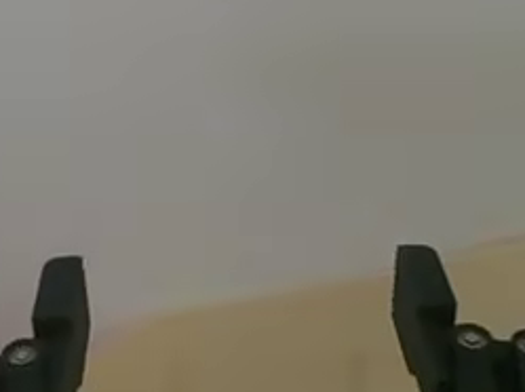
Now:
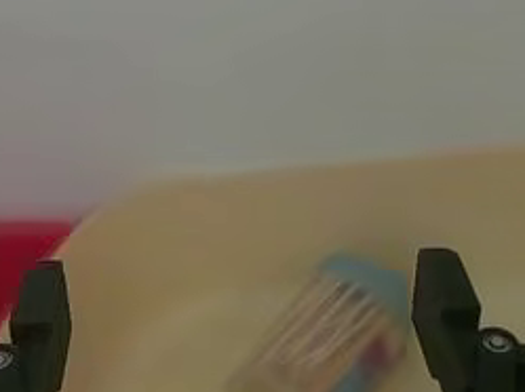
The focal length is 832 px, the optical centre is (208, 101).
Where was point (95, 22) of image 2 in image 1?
[3, 177]
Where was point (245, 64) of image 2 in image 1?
[193, 201]
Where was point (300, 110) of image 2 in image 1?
[263, 239]
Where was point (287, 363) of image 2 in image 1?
out of view
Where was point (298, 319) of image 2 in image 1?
out of view
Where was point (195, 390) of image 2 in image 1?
out of view
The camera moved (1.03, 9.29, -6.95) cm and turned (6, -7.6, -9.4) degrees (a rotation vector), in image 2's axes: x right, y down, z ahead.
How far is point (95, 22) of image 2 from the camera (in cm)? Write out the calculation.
Same point in image 1: (3, 177)
Lens distortion: small
Corrected for the turn = (3, 177) rotated by (-6, 7.6, 9.4) degrees = (98, 237)
Disparity in y = 237 - 22 = 215 px
Pixels from centre = 237 - 101 = 136 px
Depth = (focal length * move down - pixels from centre * move ahead) / disparity = (832 * 9.29 - 136 * (-6.95)) / 215 = (7729.28 - (-945.2)) / 215 = 8674.48 / 215 = 40.3 cm
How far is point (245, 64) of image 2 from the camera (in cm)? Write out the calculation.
Same point in image 1: (193, 201)
Lens distortion: small
Corrected for the turn = (193, 201) rotated by (-6, 7.6, 9.4) degrees = (280, 297)
Disparity in y = 297 - 64 = 233 px
Pixels from centre = 297 - 101 = 196 px
Depth = (focal length * move down - pixels from centre * move ahead) / disparity = (832 * 9.29 - 196 * (-6.95)) / 233 = (7729.28 - (-1362.2)) / 233 = 9091.48 / 233 = 39.0 cm
